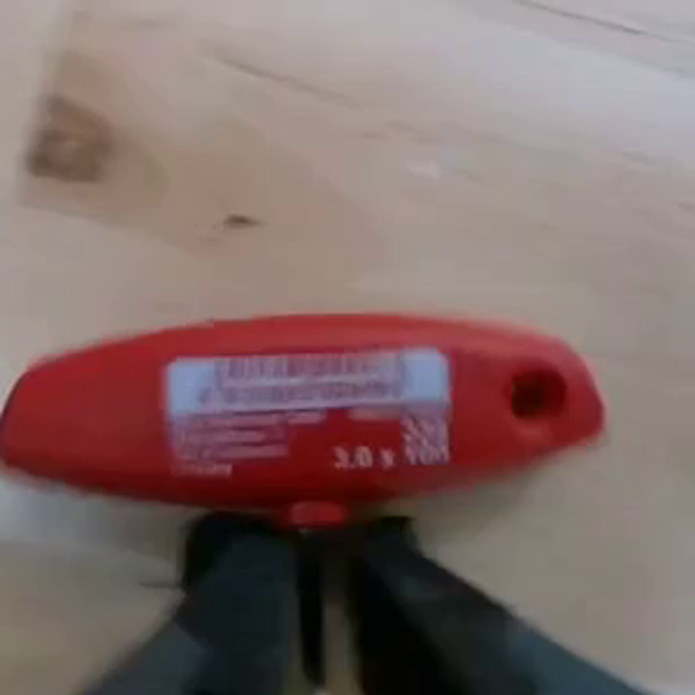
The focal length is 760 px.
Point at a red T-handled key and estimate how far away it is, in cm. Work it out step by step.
Pixel: (314, 414)
Edge pixels: (1, 419), (600, 419)
Size in pixels = 600 - 1 = 599 px
True size ~ 7.0 cm
Distance = focal length * true size / size in pixels = 760 * 7.0 / 599 = 8.9 cm
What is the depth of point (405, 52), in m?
0.09
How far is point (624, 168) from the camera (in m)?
0.09
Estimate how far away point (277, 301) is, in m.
0.09
